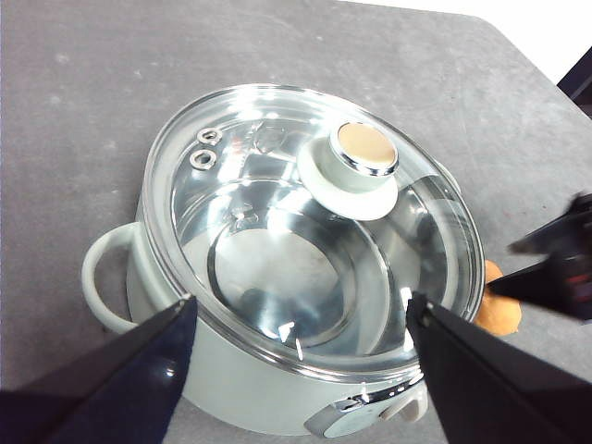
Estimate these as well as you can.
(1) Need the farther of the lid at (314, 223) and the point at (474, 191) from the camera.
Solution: the point at (474, 191)
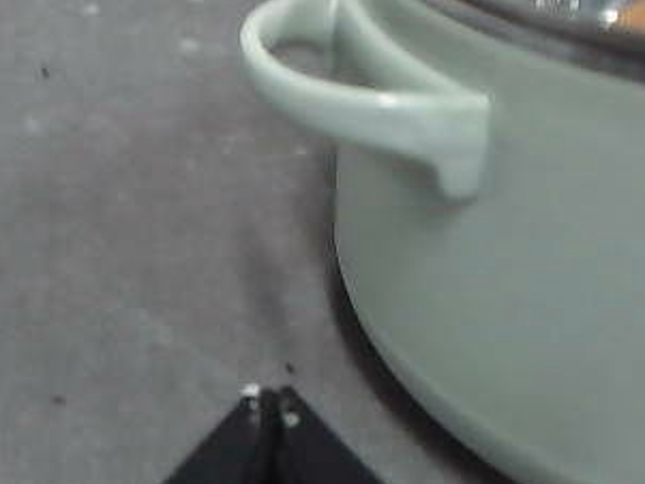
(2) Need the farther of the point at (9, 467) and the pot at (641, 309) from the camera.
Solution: the point at (9, 467)
